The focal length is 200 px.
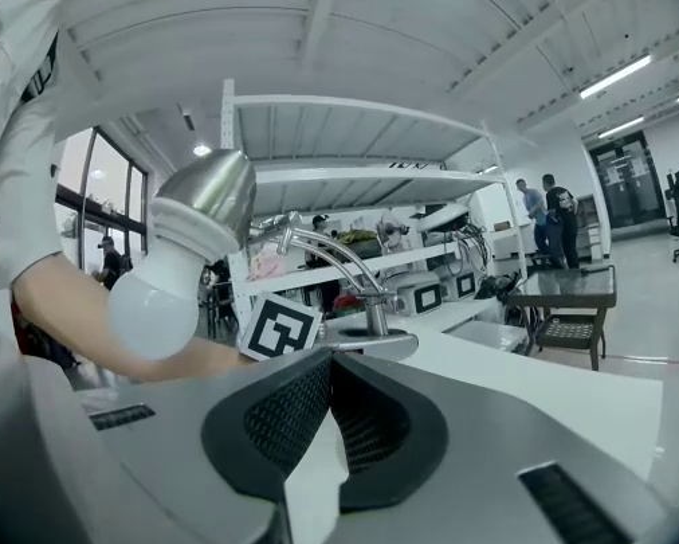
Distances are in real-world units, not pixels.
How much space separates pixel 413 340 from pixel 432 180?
43.80 inches

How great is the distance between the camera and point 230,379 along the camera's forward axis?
0.227 feet

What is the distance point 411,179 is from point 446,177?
252mm

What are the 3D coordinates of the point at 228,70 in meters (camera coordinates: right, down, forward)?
(-0.938, -1.662, 1.072)

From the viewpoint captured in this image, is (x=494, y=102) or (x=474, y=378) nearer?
(x=474, y=378)

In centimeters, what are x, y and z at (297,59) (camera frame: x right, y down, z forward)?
(-35.4, -177.6, 114.9)

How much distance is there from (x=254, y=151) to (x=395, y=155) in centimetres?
113.4

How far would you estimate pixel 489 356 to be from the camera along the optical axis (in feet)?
1.378

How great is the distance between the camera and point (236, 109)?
684 millimetres

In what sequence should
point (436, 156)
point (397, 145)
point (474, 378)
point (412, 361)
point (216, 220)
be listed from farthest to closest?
point (436, 156), point (397, 145), point (412, 361), point (474, 378), point (216, 220)

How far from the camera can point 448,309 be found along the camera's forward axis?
3.774ft

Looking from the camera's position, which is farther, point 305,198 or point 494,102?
point 494,102

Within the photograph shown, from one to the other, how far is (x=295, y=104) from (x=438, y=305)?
1375 mm

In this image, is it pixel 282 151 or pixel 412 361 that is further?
pixel 282 151

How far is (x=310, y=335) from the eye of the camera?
190 mm

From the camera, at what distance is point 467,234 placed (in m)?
1.070

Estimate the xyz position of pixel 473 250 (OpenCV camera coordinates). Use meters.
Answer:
(0.763, -0.107, 1.037)

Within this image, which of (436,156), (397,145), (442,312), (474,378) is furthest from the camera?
(436,156)

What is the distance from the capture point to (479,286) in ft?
4.088

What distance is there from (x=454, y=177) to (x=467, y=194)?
0.718 m

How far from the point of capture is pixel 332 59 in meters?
1.243

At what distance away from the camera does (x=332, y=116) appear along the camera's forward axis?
91.2 cm

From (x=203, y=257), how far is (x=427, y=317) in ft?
3.903
